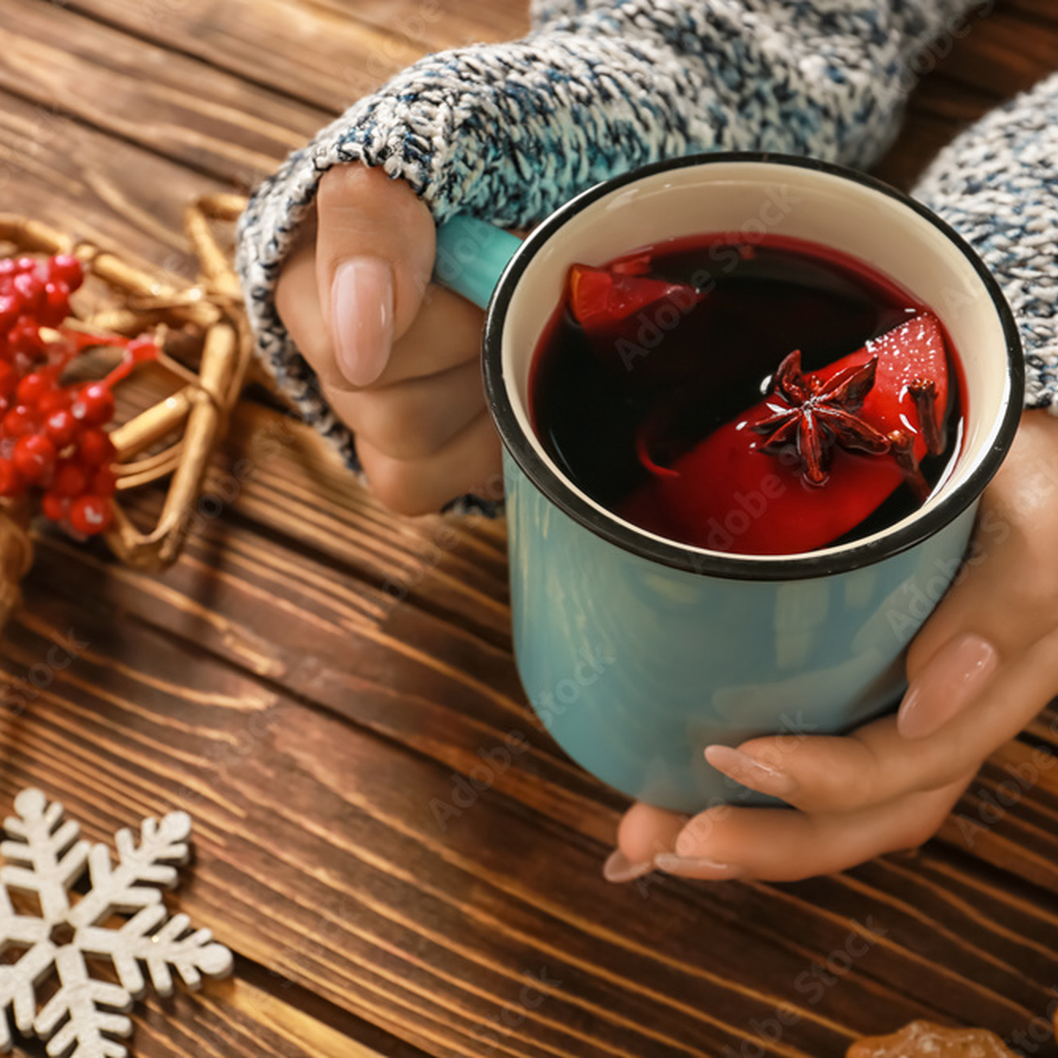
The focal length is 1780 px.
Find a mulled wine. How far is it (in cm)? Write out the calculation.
Location: (747, 394)
Edge pixels: (532, 368), (960, 419)
Span in pixels = √((960 − 532)² + (419 − 368)²) = 431 px
Real span ≈ 7.3 cm
Distance from the camera = focal length × real span ÷ span in pixels = 1780 × 7.3 ÷ 431 = 30.1 cm
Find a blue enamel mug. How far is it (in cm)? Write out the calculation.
Location: (689, 606)
Edge pixels: (679, 811), (770, 154)
Span in pixels = √((770 − 679)² + (811 − 154)²) = 663 px
Real span ≈ 10.9 cm
Distance from the camera = focal length × real span ÷ span in pixels = 1780 × 10.9 ÷ 663 = 29.3 cm
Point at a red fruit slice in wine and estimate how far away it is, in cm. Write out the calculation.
Location: (776, 484)
Edge pixels: (665, 535), (947, 373)
Span in pixels = √((947 − 665)² + (535 − 373)²) = 325 px
Real span ≈ 5.3 cm
Distance from the camera = focal length × real span ÷ span in pixels = 1780 × 5.3 ÷ 325 = 29.0 cm
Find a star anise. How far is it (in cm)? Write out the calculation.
Location: (820, 416)
Edge pixels: (768, 408), (889, 438)
Span in pixels = √((889 − 768)² + (438 − 408)²) = 125 px
Real span ≈ 2.0 cm
Distance from the camera = focal length × real span ÷ span in pixels = 1780 × 2.0 ÷ 125 = 28.5 cm
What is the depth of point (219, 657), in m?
0.390
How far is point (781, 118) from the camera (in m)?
0.408
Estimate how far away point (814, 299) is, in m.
0.310
